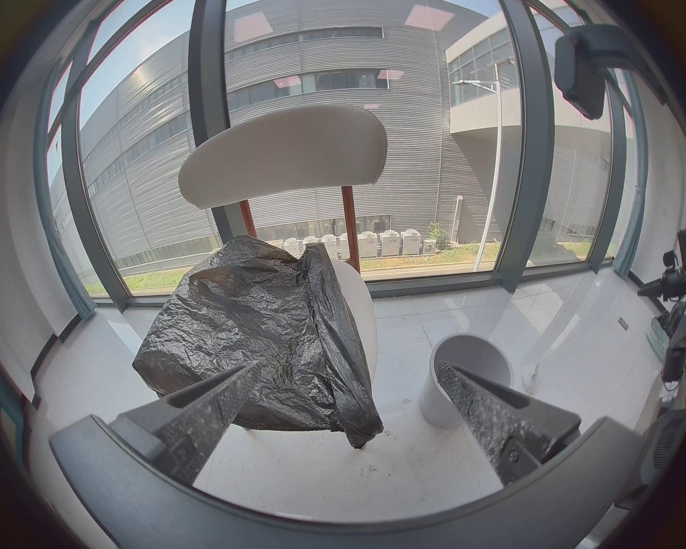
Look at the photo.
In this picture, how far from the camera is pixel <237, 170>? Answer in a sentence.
The distance from the camera to pixel <237, 170> comes out to 340 mm.

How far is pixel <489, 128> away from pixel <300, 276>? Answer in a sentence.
The distance separating pixel <489, 128> and pixel <300, 276> is roughly 949 mm.

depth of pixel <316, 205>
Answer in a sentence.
Pixel <316, 205> is at a depth of 810 mm.

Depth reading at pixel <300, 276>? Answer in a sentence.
The estimated depth of pixel <300, 276> from the camera is 353 mm.

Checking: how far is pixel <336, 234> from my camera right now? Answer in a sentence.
Relative to the camera, pixel <336, 234> sits at a depth of 888 mm.

